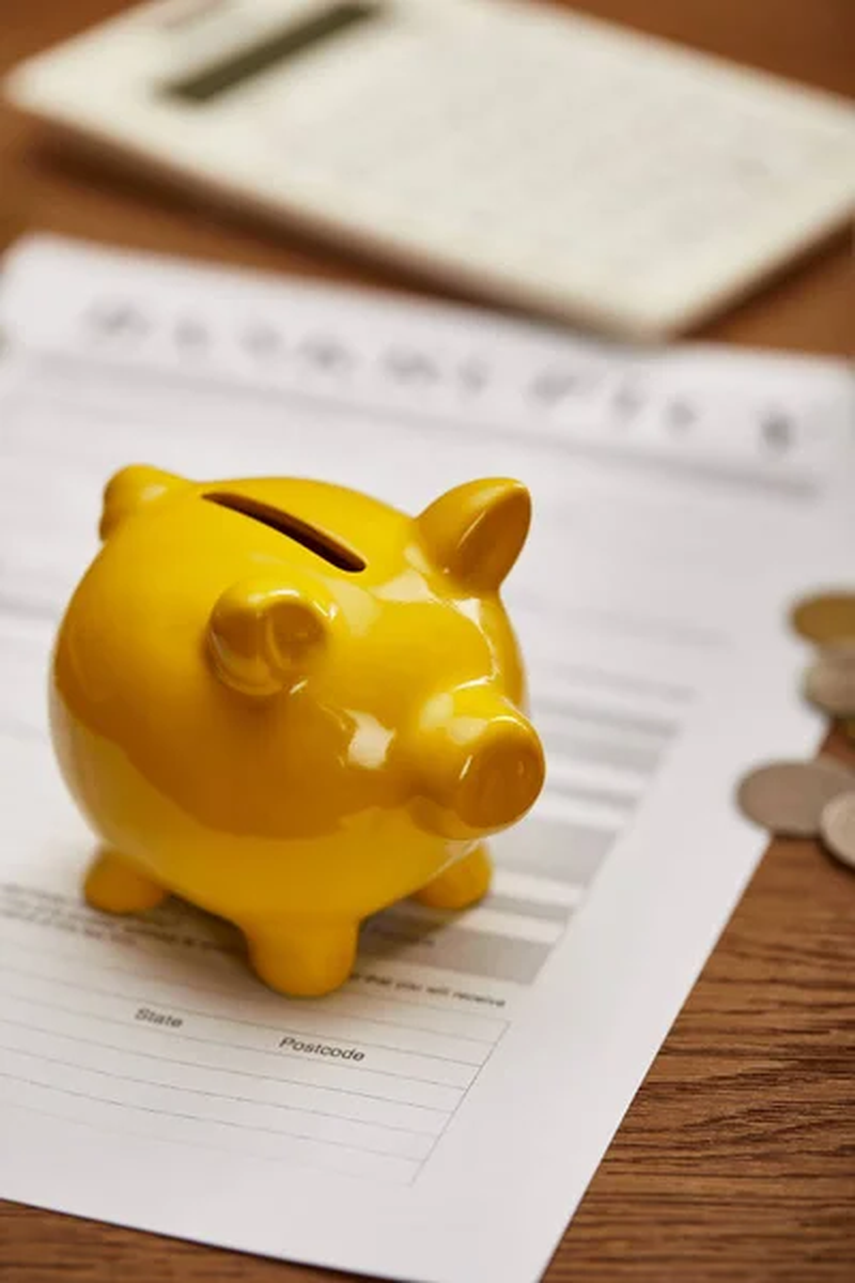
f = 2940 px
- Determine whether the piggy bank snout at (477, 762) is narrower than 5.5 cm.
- Yep.
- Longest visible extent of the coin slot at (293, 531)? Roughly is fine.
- 3 cm.
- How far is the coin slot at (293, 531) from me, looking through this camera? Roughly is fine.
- 56 cm.
